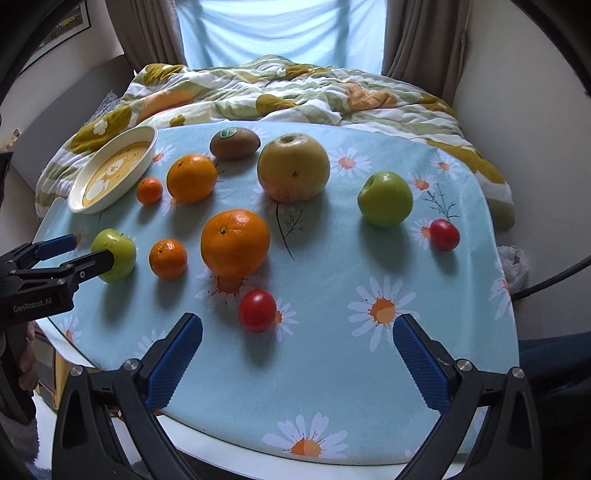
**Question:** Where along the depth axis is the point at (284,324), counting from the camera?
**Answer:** 17.5 centimeters

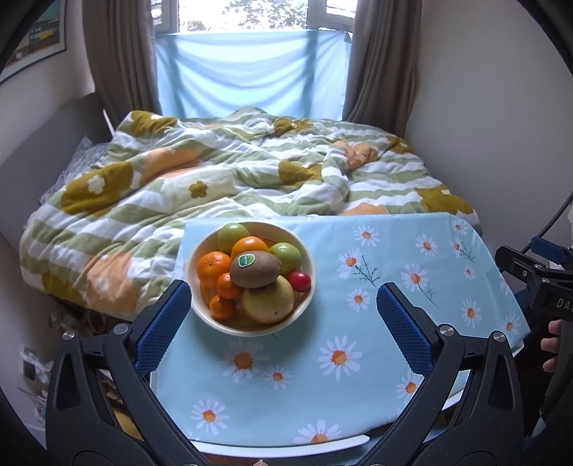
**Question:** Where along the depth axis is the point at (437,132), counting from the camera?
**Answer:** 97.4 centimeters

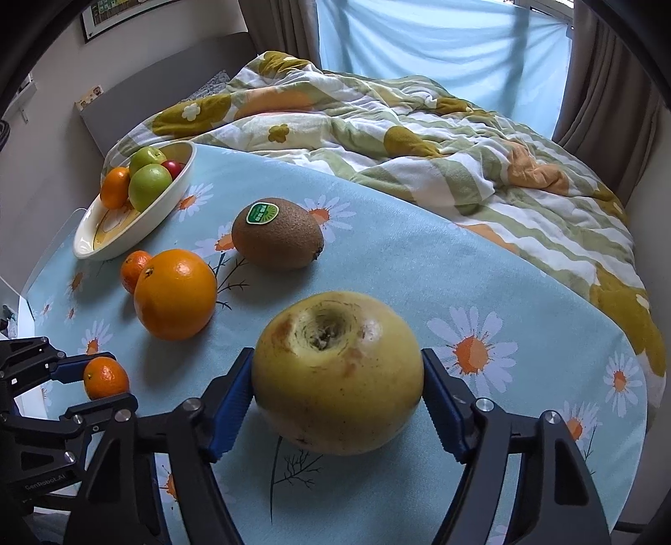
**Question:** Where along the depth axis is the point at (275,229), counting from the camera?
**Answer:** 14.9 centimeters

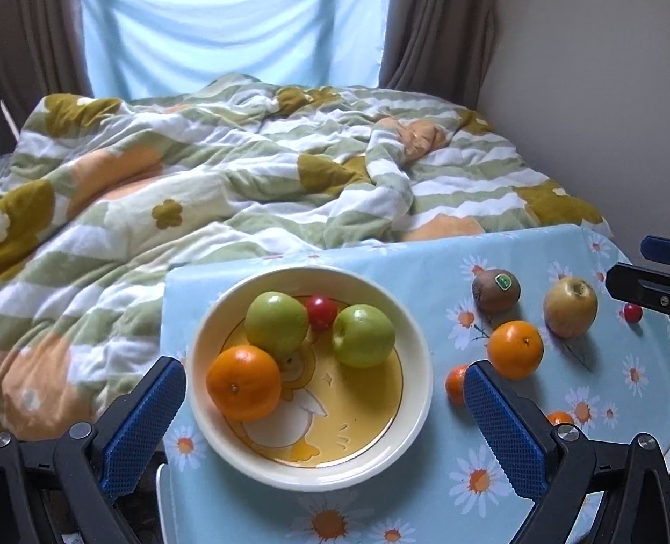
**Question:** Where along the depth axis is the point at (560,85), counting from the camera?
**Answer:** 81.8 centimeters

